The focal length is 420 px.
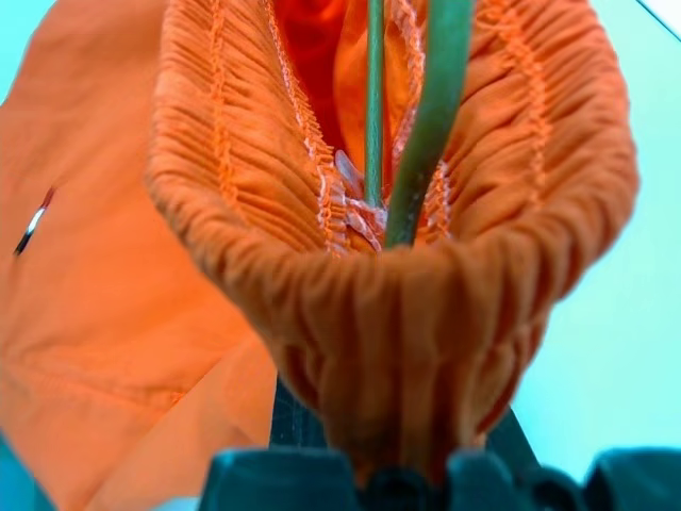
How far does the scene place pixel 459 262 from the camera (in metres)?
0.07

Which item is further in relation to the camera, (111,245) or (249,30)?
(111,245)

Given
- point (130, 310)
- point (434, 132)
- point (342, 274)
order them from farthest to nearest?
point (130, 310)
point (434, 132)
point (342, 274)

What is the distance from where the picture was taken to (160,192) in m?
0.09

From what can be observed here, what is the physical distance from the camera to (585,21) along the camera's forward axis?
95 millimetres

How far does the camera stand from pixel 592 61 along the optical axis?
9.2 cm

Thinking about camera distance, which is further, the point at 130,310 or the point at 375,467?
the point at 130,310

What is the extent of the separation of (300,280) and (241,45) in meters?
0.08

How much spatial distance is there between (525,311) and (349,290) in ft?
0.10

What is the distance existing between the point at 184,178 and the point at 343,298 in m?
0.05

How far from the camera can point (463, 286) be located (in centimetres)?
6.8

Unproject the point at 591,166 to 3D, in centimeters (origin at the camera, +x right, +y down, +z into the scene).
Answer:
(5.1, -1.7, 8.2)

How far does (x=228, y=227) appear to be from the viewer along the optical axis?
0.08 metres

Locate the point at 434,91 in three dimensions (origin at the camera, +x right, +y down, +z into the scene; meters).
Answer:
(0.022, -0.037, 0.094)

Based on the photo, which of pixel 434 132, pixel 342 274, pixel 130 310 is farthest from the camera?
pixel 130 310

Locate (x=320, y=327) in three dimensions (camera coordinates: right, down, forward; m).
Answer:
(-0.002, 0.013, 0.074)

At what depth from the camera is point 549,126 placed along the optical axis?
0.09 m

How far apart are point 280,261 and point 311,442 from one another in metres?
0.03

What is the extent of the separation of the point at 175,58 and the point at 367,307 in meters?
0.09

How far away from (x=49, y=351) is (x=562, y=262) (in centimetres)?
26.0

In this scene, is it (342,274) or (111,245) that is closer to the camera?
(342,274)

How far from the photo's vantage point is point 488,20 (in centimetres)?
10.1

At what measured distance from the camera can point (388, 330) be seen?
0.237 feet
